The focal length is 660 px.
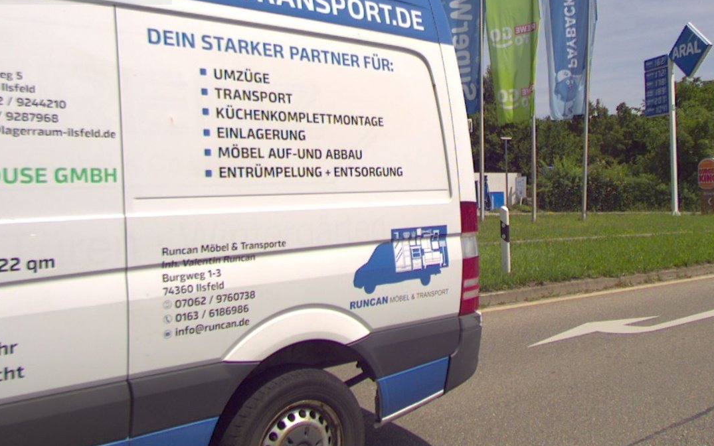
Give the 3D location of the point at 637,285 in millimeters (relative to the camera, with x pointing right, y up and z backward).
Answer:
(4242, -906, -9807)

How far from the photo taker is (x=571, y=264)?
10.2m

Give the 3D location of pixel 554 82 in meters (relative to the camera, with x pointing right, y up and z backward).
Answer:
(7.16, 4.88, -23.25)

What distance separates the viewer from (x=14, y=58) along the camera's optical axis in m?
2.30

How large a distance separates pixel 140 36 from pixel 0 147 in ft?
2.15

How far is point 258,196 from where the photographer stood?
280 cm

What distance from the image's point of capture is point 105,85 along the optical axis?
247 centimetres

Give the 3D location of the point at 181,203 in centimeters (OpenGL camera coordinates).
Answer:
(-68, 8, -262)

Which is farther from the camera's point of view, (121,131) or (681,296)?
(681,296)

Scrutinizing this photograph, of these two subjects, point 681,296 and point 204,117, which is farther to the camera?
point 681,296

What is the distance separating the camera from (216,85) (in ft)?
8.92

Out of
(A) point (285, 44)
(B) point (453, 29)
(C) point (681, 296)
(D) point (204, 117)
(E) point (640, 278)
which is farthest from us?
(E) point (640, 278)

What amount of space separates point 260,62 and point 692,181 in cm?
3771

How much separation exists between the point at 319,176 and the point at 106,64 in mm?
982

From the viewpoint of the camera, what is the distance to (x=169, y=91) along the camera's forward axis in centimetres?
261

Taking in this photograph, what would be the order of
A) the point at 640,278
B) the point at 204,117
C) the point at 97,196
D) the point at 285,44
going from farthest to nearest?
the point at 640,278 > the point at 285,44 > the point at 204,117 > the point at 97,196

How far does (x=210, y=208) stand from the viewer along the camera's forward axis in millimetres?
2633

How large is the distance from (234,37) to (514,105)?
21.1 metres

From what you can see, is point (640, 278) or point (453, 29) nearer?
point (453, 29)

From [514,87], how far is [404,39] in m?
20.4

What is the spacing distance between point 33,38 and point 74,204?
0.58 m

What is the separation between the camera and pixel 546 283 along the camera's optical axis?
29.6 feet

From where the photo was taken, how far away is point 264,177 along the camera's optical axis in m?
2.83
